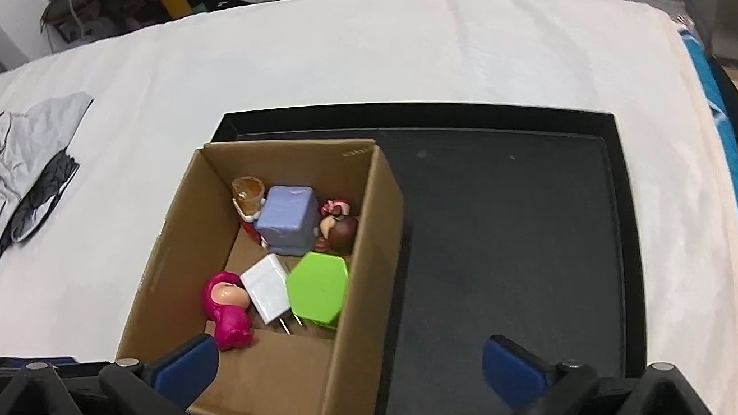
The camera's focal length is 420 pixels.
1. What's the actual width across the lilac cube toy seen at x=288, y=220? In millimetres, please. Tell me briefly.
Close to 49 millimeters.
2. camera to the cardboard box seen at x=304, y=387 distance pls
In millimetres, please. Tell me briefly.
Roughly 303 millimeters.
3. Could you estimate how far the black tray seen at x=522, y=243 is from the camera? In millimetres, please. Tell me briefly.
Roughly 334 millimeters from the viewpoint.
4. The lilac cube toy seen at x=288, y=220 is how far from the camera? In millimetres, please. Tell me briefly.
Somewhere near 329 millimeters.
